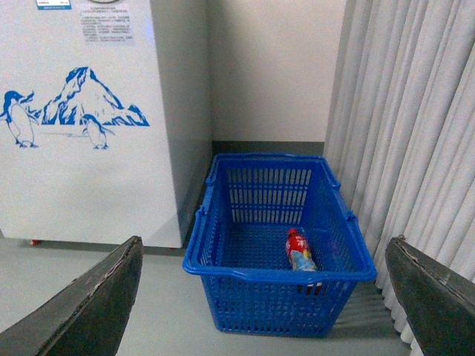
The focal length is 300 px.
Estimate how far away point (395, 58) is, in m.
0.587
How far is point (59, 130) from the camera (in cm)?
61.5
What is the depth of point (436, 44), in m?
0.460
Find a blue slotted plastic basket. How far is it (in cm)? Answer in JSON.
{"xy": [261, 194], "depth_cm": 90.5}
